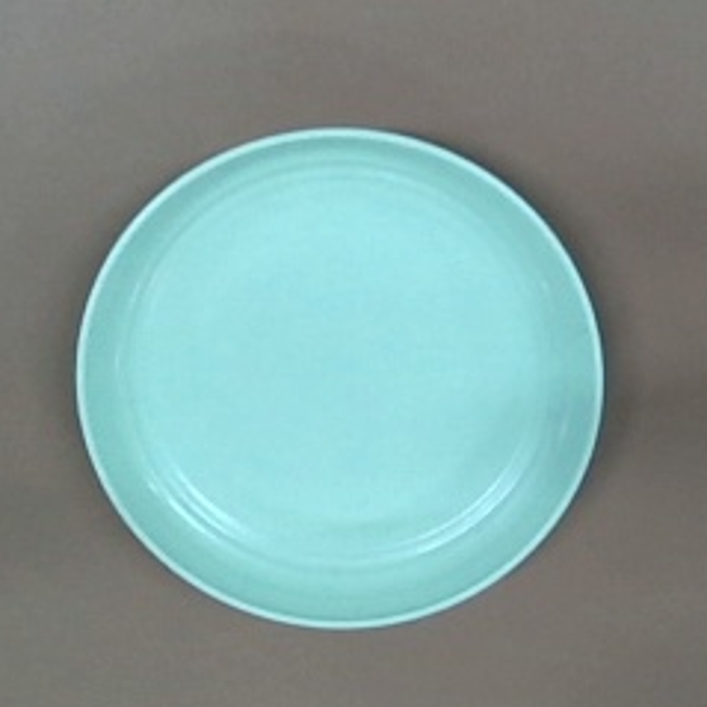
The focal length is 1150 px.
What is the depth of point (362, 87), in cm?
42.9
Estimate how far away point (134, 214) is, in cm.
44.1
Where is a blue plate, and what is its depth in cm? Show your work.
Pixel: (341, 347)
Edges: (78, 378), (601, 378)
Span in the image = 601 − 78 = 523 px
Actual span ≈ 19.8 cm
Depth = focal length × actual span / span in the image = 1150 × 19.8 / 523 = 43.5 cm
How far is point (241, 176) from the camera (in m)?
0.425
